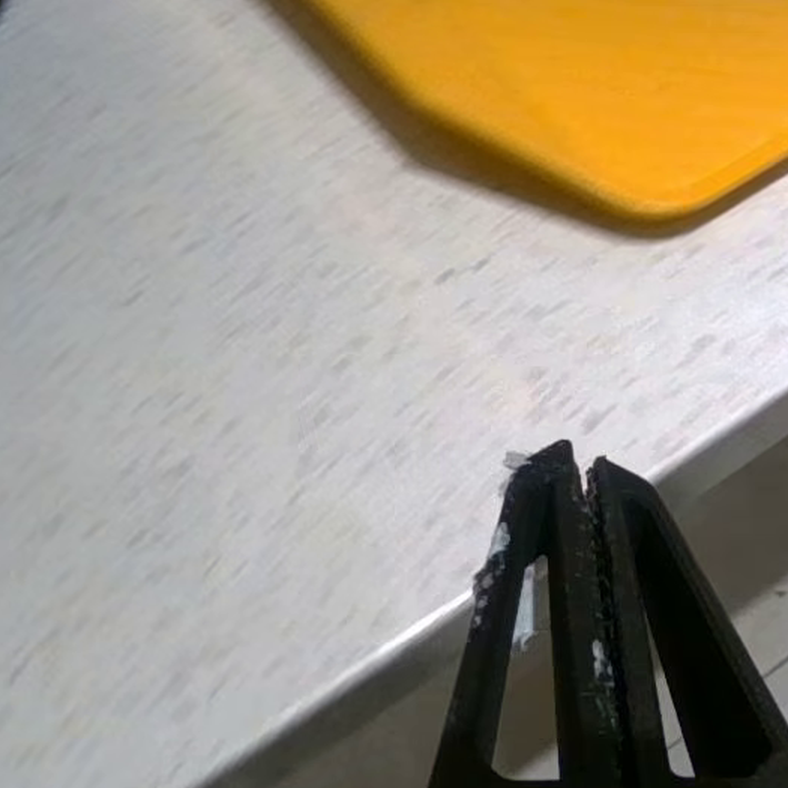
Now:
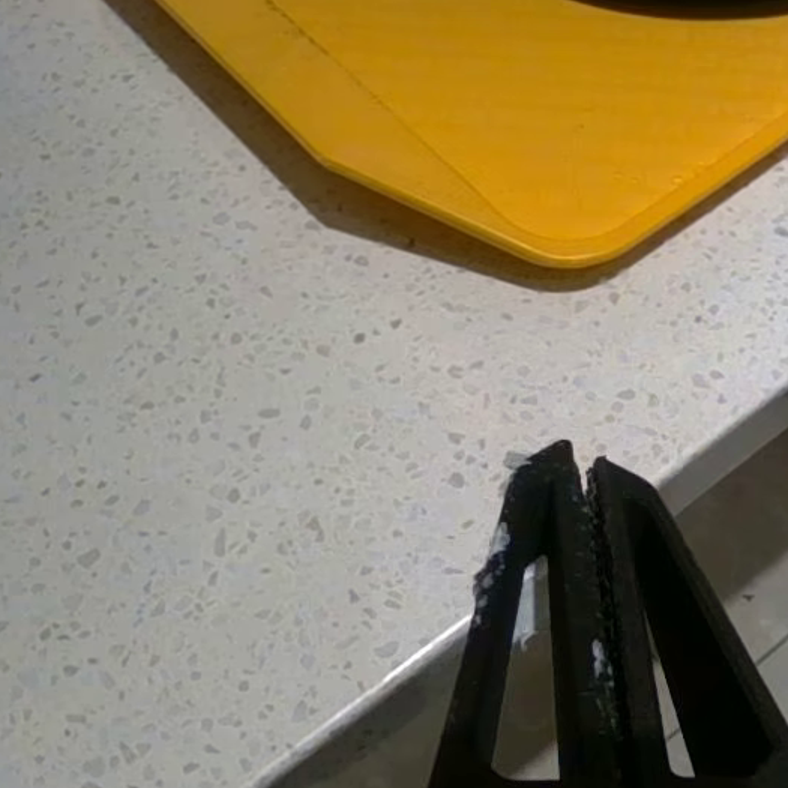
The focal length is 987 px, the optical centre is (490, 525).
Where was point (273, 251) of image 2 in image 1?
[365, 190]
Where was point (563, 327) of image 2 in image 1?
[645, 275]
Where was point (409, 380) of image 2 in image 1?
[493, 317]
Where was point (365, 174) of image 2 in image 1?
[462, 116]
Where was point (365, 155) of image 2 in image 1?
[462, 97]
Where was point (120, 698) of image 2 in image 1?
[208, 600]
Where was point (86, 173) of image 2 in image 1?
[186, 109]
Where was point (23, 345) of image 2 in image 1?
[123, 268]
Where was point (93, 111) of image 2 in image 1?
[195, 51]
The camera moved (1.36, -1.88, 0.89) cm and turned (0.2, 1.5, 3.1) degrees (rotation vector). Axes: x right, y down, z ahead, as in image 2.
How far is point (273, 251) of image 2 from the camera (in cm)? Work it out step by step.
Match in image 1: (365, 190)
Lens distortion: small
Corrected for the turn = (365, 190) rotated by (-0.2, -1.5, -3.1) degrees = (321, 201)
Shift in y = 201 − 251 = -50 px
Pixels from centre = 201 − 525 = -324 px
Depth = (focal length × move down − pixels from centre × move ahead) / shift = (987 × (-1.88) − (-324) × 0.89) / (-50) = (-1855.56 − (-288.36)) / (-50) = -1567.2 / (-50) = 31.3 cm
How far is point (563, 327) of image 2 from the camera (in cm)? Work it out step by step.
Match in image 1: (645, 275)
Lens distortion: small
Corrected for the turn = (645, 275) rotated by (-0.2, -1.5, -3.1) degrees = (605, 272)
Shift in y = 272 − 327 = -55 px
Pixels from centre = 272 − 525 = -253 px
Depth = (focal length × move down − pixels from centre × move ahead) / shift = (987 × (-1.88) − (-253) × 0.89) / (-55) = (-1855.56 − (-225.17)) / (-55) = -1630.39 / (-55) = 29.6 cm
